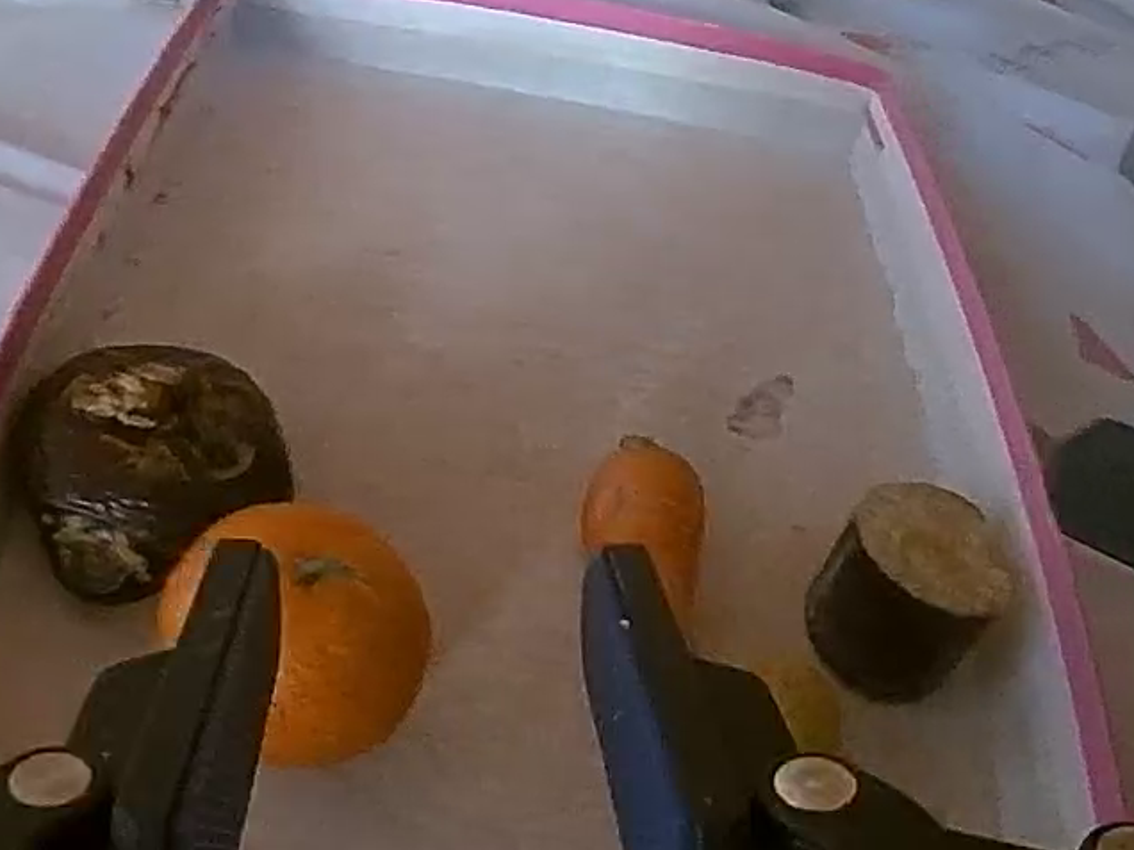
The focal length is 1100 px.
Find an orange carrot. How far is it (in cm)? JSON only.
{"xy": [646, 499], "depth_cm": 18.2}
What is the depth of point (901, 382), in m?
0.236
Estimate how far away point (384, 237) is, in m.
0.248
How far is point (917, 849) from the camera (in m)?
0.065
